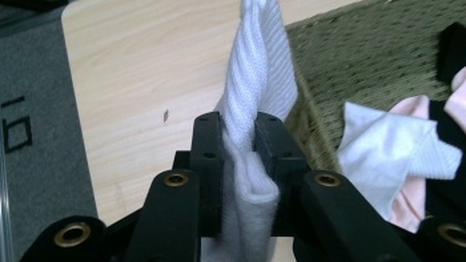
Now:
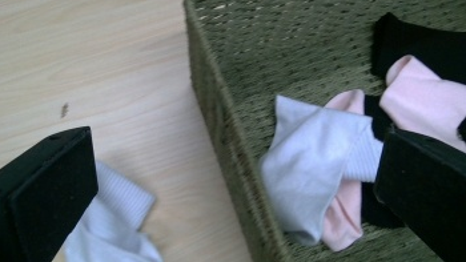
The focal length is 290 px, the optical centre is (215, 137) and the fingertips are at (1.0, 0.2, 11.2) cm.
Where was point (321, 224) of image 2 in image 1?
[389, 211]
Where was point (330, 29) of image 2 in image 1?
[396, 41]
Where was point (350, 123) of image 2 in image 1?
[415, 126]
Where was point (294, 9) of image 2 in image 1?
[364, 30]
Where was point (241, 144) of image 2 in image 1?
[326, 144]
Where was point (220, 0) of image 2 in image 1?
[304, 30]
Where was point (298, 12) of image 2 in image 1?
[367, 32]
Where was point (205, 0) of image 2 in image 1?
[292, 31]
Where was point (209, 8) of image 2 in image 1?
[295, 36]
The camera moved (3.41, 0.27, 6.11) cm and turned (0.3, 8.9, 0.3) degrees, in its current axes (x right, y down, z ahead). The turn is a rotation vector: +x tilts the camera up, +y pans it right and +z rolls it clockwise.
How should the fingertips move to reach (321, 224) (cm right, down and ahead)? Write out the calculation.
In image 1: (389, 211)
Lens distortion: small, but the shift is too small to rely on once the turn is undone
Depth by eye ≈ 21.0 cm
Right of the camera = (x − centre x) × depth ÷ focal length = (321 − 215) × 21.0 ÷ 290 = 7.7 cm
Down from the camera = (y − centre y) × depth ÷ focal length = (224 − 137) × 21.0 ÷ 290 = 6.3 cm
Offset = (right, down, depth) − fingertips = (7.7, 6.3, 21.0) − (1.0, 0.2, 11.2) = (6.7, 6.1, 9.8) cm
Between the fingers? no
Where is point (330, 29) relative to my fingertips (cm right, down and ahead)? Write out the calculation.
In image 1: (396, 41)
Lens distortion: small
Without the rotation = (396, 41) rotated by (-0.3, -8.9, -0.3) degrees = (338, 49)
Shift in y = 49 − 29 = 20 px
Pixels from centre = 49 − 137 = -88 px
Depth = (focal length × move down − pixels from centre × move ahead) ÷ shift = (290 × 0.27 − (-88) × 6.11) ÷ 20 = (78.3 − (-537.68)) ÷ 20 = 615.98 ÷ 20 = 30.8 cm
Right of the camera = (x − centre x) × depth ÷ focal length = (330 − 215) × 30.8 ÷ 290 = 12.2 cm
Down from the camera = (y − centre y) × depth ÷ focal length = (29 − 137) × 30.8 ÷ 290 = -11.5 cm
Offset = (right, down, depth) − fingertips = (12.2, -11.5, 30.8) − (1.0, 0.2, 11.2) = (11.2, -11.7, 19.6) cm
Between the fingers? no
